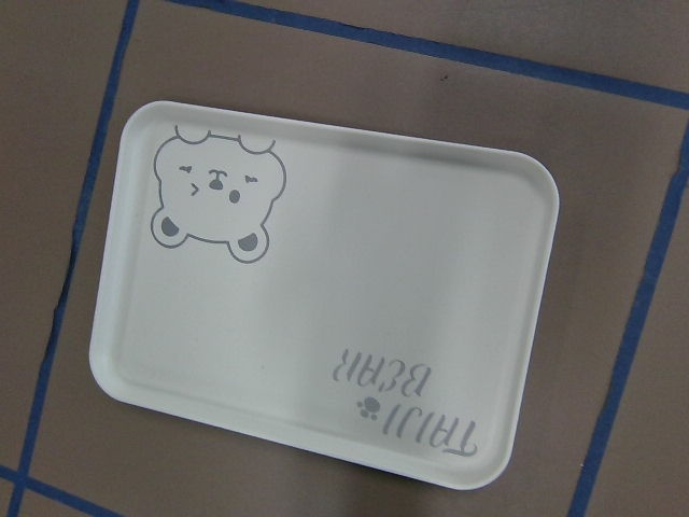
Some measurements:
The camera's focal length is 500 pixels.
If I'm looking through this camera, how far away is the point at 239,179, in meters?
Approximately 0.363 m.
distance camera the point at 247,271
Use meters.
Its depth is about 0.363 m.
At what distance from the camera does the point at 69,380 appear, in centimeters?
Roughly 39.2 cm.
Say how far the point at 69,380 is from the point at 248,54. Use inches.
It's about 11.3 in.
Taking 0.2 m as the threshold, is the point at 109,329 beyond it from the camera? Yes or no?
Yes.
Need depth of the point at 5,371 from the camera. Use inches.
Looks like 15.8 in.
